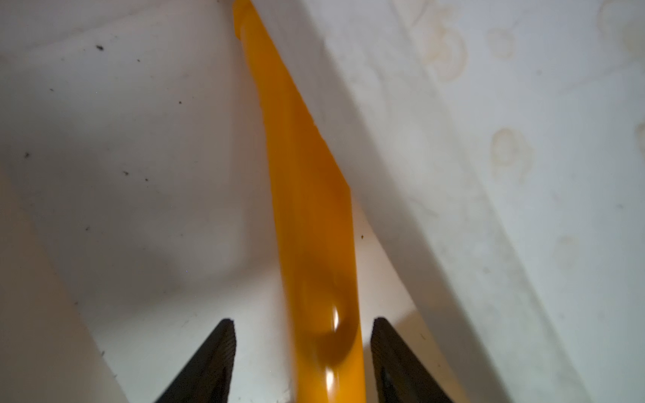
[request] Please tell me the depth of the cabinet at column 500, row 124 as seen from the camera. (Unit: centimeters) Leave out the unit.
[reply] 6.9
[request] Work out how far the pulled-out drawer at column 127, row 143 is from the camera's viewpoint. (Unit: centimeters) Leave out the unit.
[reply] 10.3
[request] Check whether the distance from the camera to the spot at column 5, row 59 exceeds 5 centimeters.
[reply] yes
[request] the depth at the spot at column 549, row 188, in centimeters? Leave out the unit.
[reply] 7.5
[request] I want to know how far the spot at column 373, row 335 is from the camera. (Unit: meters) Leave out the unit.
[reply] 0.101
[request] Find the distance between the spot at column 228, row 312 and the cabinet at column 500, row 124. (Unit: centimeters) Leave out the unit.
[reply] 12.6
